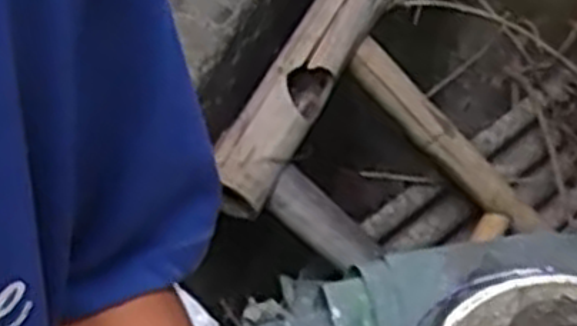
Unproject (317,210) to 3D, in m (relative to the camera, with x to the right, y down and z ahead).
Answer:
(0.036, 0.058, 1.193)

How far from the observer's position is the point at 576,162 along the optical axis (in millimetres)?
1659

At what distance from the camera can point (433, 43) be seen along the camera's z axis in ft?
5.276

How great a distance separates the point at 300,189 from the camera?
117.4cm

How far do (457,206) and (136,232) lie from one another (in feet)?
3.635

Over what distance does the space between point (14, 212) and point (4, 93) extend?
45mm

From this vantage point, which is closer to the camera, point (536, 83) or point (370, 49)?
point (370, 49)

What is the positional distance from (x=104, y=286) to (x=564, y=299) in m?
0.368

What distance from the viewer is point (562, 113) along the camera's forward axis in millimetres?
1538

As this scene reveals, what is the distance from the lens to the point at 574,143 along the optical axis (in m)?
1.591

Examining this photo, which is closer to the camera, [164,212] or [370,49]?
[164,212]

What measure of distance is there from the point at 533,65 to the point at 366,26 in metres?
0.365

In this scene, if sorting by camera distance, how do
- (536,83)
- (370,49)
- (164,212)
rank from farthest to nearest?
(536,83) → (370,49) → (164,212)

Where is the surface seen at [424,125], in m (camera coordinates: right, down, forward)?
(0.184, -0.051, 1.324)

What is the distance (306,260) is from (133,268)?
92.8 centimetres

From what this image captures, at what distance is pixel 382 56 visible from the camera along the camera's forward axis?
1.285 m

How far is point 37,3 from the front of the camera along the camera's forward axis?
0.934 feet

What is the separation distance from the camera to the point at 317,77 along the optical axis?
3.848 ft

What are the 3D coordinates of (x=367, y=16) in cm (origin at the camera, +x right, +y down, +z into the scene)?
(10.0, -18.4, 123.0)

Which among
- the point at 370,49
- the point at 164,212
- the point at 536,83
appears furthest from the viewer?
the point at 536,83

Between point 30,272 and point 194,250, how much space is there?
0.117 m

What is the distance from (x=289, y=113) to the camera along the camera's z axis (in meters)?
1.150
